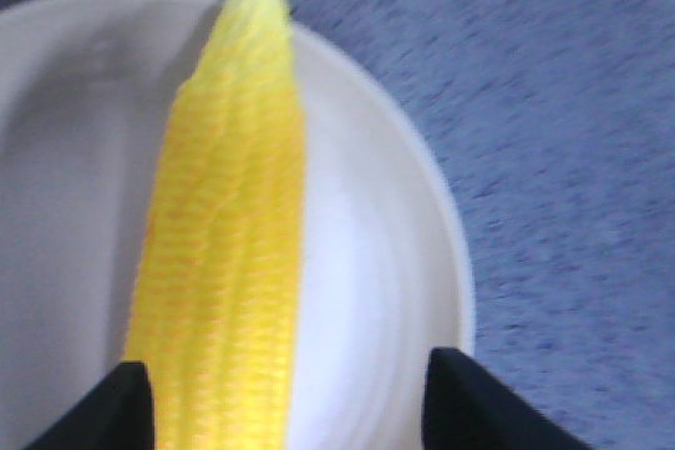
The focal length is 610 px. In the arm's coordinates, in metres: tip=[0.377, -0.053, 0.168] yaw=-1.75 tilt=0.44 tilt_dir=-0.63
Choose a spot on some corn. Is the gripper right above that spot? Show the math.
Corn: at (216, 292)
Where the gripper would land: (252, 356)
Error right in the image ~ -0.010 m
Error up in the image ~ 0.016 m
Image right, in the arm's axes = (cos(yaw), sin(yaw)) = (cos(-1.75), sin(-1.75)) = (-0.178, -0.984)
Image up, in the arm's axes = (-sin(yaw), cos(yaw)) = (0.984, -0.178)
Move = error right * image right + error up * image up = -0.010 * (-0.178, -0.984) + 0.016 * (0.984, -0.178) = (0.018, 0.007) m
New position = tip + move = (0.377, -0.053) + (0.018, 0.007) = (0.395, -0.046) m
Length of the move = sqrt(0.018**2 + 0.007**2) = 0.019 m
Lined up (within 0.02 m)? 0.019 < 0.02, so yes
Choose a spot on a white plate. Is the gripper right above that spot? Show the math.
White plate: at (33, 114)
Where the gripper would land: (252, 356)
Error right in the image ~ -0.062 m
Error up in the image ~ 0.069 m
Image right, in the arm's axes = (cos(yaw), sin(yaw)) = (cos(-1.75), sin(-1.75)) = (-0.178, -0.984)
Image up, in the arm's axes = (-sin(yaw), cos(yaw)) = (0.984, -0.178)
Move = error right * image right + error up * image up = -0.062 * (-0.178, -0.984) + 0.069 * (0.984, -0.178) = (0.079, 0.049) m
New position = tip + move = (0.377, -0.053) + (0.079, 0.049) = (0.456, -0.004) m
Length of the move = sqrt(0.079**2 + 0.049**2) = 0.093 m
Lined up (within 0.02 m)? 0.093 >= 0.02, so no
